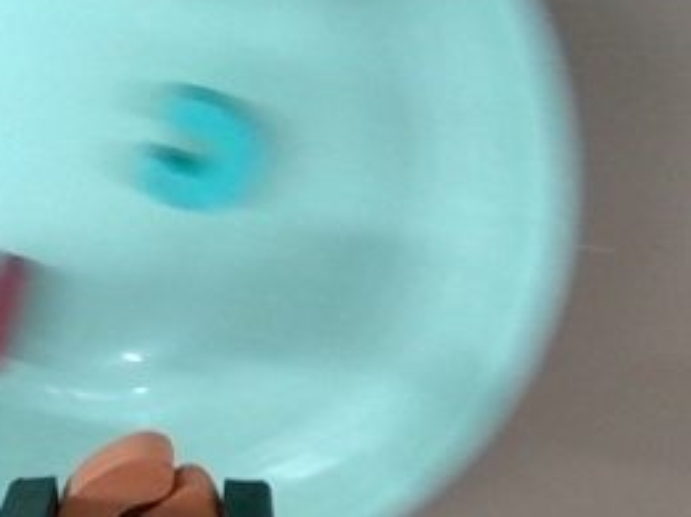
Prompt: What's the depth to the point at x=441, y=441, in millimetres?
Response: About 218 millimetres.

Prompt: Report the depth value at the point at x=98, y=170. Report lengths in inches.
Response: About 8.0 inches.

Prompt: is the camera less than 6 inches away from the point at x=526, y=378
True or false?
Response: False.

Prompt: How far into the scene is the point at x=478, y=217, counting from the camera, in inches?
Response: About 7.9 inches.

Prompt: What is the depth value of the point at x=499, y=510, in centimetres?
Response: About 26.3 centimetres.

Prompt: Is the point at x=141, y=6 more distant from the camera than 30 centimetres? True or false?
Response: False.

